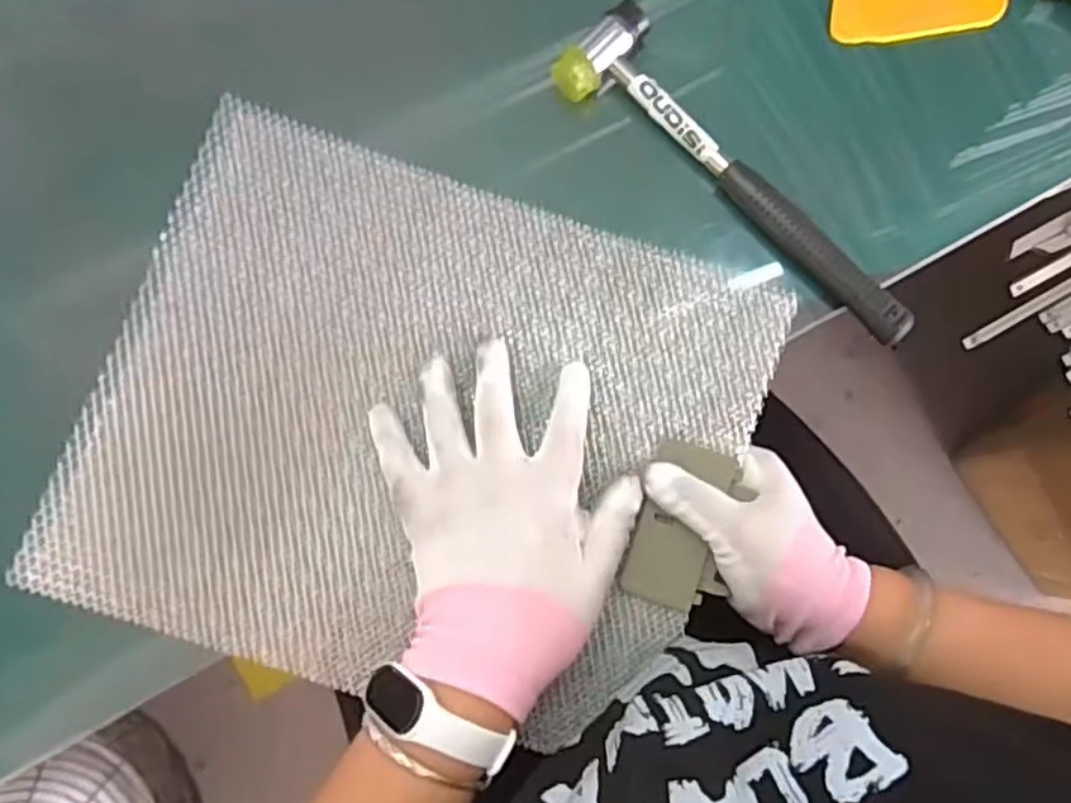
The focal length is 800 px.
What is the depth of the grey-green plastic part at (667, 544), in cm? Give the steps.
Edge pixels: (713, 449), (665, 609)
True size ≈ 9.0 cm
Apparent size = √((713 − 665)² + (609 − 449)²) = 167 px
Distance = focal length × true size ÷ apparent size = 800 × 9.0 ÷ 167 = 43.1 cm
